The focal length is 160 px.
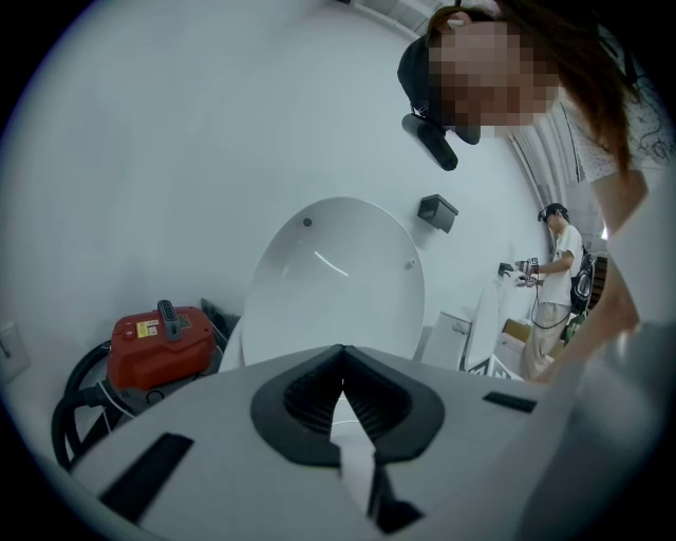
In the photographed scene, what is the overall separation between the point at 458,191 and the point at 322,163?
0.818 metres

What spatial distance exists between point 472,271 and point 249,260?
52.52 inches

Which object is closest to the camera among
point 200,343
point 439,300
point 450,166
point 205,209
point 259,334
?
point 450,166

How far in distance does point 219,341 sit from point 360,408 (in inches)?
21.03

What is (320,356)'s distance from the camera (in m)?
0.091

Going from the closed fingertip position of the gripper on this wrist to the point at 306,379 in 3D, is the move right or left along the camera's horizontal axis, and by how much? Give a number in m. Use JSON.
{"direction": "left", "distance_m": 0.024}

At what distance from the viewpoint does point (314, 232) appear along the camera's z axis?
27.3 centimetres

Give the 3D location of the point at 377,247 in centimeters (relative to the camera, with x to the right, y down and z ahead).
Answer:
(8.0, -4.7, 33.0)

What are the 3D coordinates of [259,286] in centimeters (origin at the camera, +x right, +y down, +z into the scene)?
(-12.3, 2.6, 22.8)

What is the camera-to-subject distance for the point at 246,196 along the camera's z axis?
0.504 m

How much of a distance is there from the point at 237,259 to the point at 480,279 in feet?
5.032

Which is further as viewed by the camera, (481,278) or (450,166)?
(481,278)

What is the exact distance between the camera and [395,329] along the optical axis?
1.121ft

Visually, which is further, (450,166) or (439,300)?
(439,300)

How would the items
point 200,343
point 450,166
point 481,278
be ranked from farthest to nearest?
1. point 481,278
2. point 200,343
3. point 450,166

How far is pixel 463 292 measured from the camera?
0.940 m

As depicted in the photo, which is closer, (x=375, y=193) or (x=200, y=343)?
(x=200, y=343)

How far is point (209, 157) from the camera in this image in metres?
0.427

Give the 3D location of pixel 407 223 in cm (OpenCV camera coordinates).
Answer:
(31.8, -22.1, 70.7)

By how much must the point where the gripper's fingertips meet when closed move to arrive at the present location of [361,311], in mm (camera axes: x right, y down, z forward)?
(37, 31, 209)

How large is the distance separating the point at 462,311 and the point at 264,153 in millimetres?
1112

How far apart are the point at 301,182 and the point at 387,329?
57.0 cm

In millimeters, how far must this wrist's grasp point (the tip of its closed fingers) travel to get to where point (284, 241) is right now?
199

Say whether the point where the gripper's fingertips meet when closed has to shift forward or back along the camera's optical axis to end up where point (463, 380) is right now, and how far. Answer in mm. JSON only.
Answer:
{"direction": "back", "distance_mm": 55}

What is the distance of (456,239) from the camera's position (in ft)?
2.721

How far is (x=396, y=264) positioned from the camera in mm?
349

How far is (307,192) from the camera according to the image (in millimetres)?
564
